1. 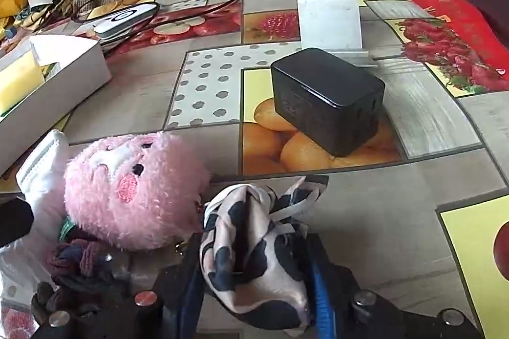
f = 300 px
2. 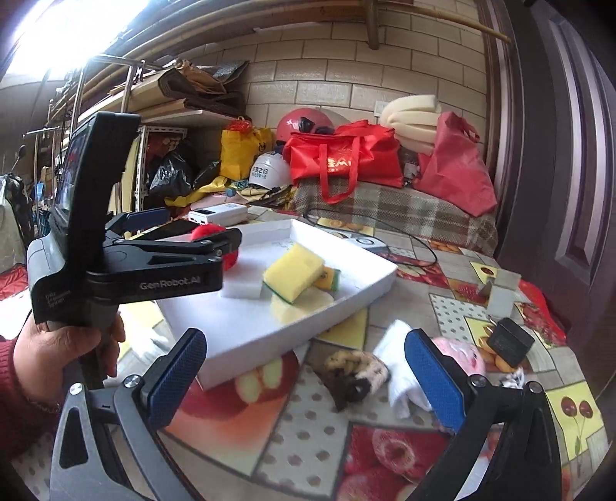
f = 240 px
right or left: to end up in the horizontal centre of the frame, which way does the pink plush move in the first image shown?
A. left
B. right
B. right
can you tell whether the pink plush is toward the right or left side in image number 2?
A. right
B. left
A. right
